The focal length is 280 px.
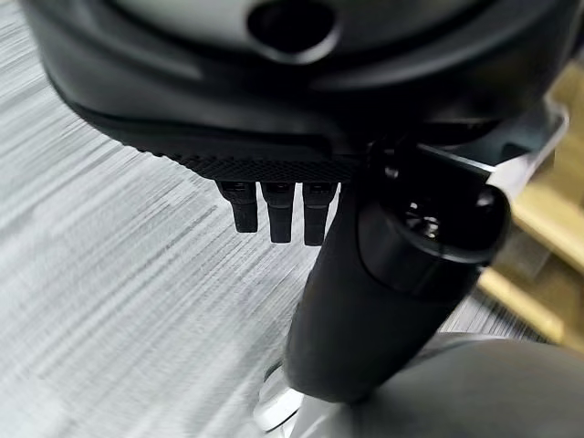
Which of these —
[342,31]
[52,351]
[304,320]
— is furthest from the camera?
[52,351]

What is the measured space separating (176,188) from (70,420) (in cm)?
46.5

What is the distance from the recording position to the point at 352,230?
0.066 metres

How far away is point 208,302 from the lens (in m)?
0.552

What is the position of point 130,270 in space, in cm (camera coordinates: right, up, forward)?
(-35.1, -8.1, 55.8)

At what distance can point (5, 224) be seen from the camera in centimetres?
56.5

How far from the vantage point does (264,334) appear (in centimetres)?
54.2

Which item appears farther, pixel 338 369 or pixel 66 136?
pixel 66 136

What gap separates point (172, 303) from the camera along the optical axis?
0.545 m

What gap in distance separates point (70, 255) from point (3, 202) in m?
0.205

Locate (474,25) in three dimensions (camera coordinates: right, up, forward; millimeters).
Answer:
(25, 30, 40)

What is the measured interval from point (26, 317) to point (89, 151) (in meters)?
0.370

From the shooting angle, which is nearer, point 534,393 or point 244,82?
point 244,82

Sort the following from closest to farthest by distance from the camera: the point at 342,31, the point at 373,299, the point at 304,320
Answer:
the point at 342,31 → the point at 373,299 → the point at 304,320

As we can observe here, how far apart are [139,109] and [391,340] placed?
0.255ft

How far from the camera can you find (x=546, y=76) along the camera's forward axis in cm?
4.6

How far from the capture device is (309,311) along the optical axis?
0.291 ft

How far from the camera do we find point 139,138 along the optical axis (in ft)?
0.200

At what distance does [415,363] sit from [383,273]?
0.053 metres

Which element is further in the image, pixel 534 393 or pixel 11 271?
pixel 11 271

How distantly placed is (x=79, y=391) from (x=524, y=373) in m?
0.655

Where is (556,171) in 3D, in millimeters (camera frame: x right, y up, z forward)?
(376, 89, 409)

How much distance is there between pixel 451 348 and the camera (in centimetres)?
11.8
